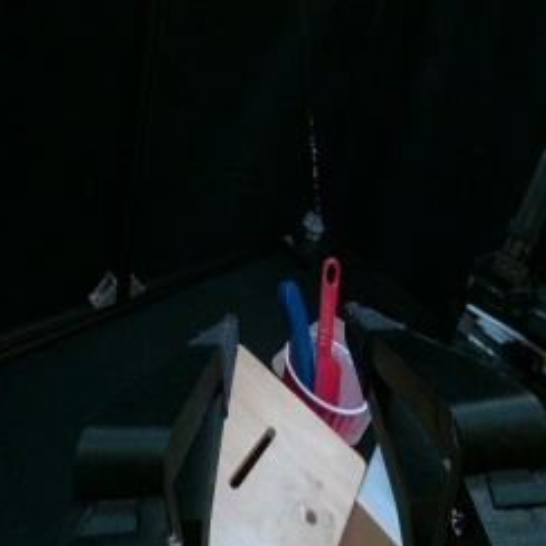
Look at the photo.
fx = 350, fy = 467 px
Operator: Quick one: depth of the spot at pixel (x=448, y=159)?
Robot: 67.6 centimeters.
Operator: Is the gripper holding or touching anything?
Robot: The gripper's fingers are on either side of a wooden block, but it isn't clear whether they are touching it.
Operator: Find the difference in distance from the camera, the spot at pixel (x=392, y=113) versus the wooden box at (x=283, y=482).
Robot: 45.8 centimeters.
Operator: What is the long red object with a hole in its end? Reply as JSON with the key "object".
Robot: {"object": "red plastic utensil"}
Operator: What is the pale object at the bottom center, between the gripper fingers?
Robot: A wooden block with a slot
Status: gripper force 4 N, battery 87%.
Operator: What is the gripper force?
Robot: The gripper force is 4 N.
